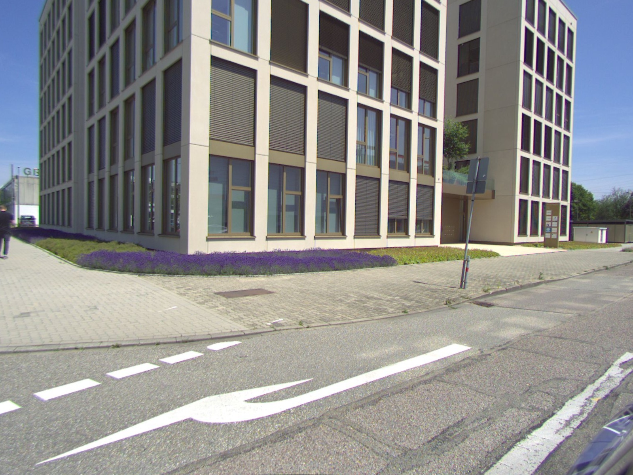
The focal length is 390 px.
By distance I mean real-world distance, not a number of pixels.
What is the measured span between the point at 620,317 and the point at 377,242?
13848mm

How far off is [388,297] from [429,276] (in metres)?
4.08

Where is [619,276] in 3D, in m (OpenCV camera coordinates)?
(10.80, 1.35, 14.50)

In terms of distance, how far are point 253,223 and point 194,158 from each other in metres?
3.44

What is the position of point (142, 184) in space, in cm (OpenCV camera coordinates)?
(-818, -238, 1805)

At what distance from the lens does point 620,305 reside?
28.5 feet

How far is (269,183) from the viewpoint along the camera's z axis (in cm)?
1685

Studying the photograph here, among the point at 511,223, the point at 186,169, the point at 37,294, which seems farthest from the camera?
the point at 511,223

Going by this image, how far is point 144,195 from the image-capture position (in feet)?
59.5

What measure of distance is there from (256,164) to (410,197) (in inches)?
425

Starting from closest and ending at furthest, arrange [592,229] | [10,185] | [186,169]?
1. [186,169]
2. [592,229]
3. [10,185]

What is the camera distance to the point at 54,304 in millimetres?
7105

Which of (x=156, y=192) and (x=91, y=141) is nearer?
(x=156, y=192)

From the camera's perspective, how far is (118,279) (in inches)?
386

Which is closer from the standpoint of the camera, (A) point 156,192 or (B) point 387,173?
(A) point 156,192

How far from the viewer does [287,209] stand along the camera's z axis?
17.6m

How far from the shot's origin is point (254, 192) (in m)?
15.8

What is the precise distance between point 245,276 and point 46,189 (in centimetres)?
3846

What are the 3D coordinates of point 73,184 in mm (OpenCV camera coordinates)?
(-18491, -3886, 29057)

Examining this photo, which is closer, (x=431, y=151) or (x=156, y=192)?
(x=156, y=192)

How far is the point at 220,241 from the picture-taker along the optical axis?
48.5 ft

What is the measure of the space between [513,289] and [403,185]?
12.3 m

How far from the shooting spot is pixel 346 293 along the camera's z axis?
30.7ft
